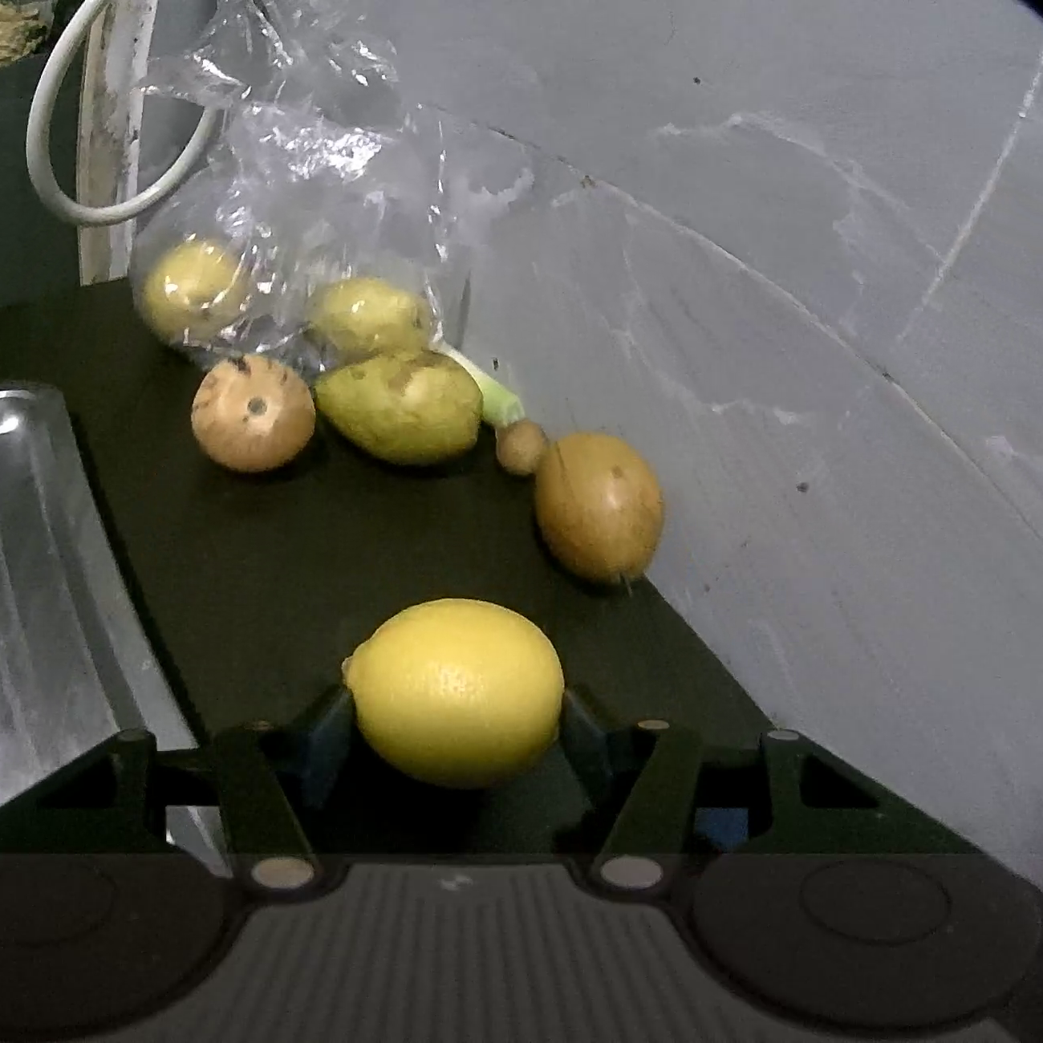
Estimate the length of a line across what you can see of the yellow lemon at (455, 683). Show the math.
Actual size: about 5.1 cm
Opposite edges: (428, 602), (489, 786)
Apparent size = sqrt((489 - 428)^2 + (786 - 602)^2) = 194 px
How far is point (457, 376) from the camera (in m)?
0.244
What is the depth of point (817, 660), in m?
0.211
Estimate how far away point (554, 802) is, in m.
0.186
